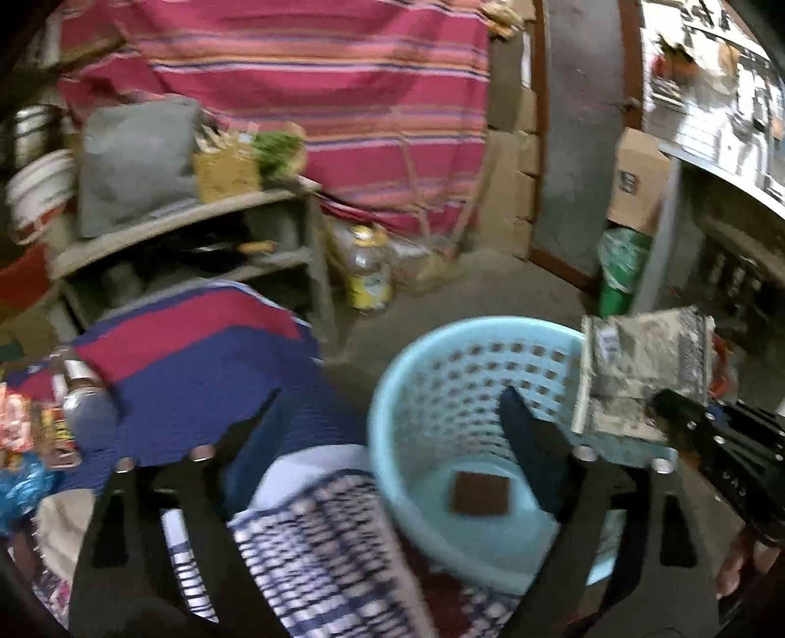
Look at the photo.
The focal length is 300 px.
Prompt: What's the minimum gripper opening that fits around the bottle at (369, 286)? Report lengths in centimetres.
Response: 16.3 centimetres

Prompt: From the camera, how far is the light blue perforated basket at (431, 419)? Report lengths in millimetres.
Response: 301 millimetres

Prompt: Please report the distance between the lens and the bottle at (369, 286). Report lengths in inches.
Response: 42.6 inches

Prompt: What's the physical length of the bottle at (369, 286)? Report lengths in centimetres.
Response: 32.0 centimetres

